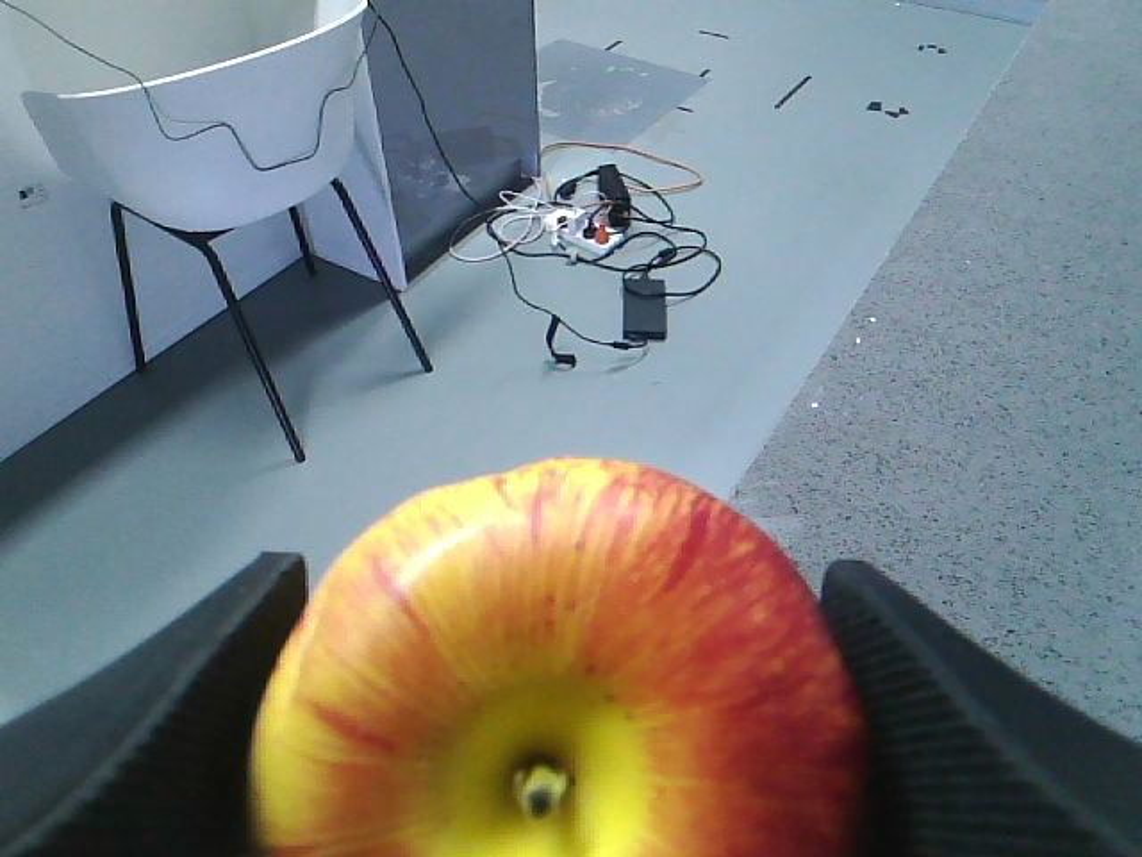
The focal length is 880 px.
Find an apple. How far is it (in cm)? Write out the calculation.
Position in the image: (561, 659)
Opposite edges: (281, 657), (839, 657)
Size in pixels = 839 − 281 = 558 px
Actual size ≈ 6.1 cm
Depth = focal length × actual size / size in pixels = 880 × 6.1 / 558 = 9.6 cm
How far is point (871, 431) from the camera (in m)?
0.637
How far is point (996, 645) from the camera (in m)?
0.507
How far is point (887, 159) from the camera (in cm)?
260.6
